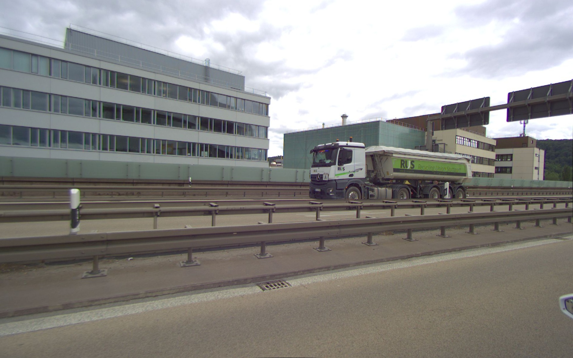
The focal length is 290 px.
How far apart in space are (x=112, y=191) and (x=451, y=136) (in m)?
78.3

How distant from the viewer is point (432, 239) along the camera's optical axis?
7293 mm

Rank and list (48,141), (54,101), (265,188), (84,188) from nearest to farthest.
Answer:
(84,188) → (265,188) → (48,141) → (54,101)

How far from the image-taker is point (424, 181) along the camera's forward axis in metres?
18.9

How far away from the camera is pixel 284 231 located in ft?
17.5

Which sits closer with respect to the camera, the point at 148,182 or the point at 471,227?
the point at 471,227

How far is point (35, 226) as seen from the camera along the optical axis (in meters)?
7.10

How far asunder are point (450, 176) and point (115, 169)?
21.4m

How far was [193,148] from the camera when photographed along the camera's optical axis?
4961 cm

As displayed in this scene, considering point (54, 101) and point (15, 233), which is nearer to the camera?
point (15, 233)

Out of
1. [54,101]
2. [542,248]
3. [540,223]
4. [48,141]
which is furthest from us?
[54,101]

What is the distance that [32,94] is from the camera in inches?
1309

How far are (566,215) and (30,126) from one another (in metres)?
43.7

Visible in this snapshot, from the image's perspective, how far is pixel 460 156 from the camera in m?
19.5

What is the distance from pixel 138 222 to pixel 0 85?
3409cm

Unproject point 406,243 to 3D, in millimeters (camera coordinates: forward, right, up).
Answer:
(6767, 2699, -1378)

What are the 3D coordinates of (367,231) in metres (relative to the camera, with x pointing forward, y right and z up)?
(6.80, 1.82, -1.13)

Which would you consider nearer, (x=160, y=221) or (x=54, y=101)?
(x=160, y=221)

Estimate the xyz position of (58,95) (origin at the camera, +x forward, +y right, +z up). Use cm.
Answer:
(3212, -2511, 906)

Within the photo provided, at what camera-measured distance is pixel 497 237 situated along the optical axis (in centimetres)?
781

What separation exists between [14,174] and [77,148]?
20.3 metres

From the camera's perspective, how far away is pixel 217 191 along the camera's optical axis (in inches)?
813

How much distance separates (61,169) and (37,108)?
2106 centimetres
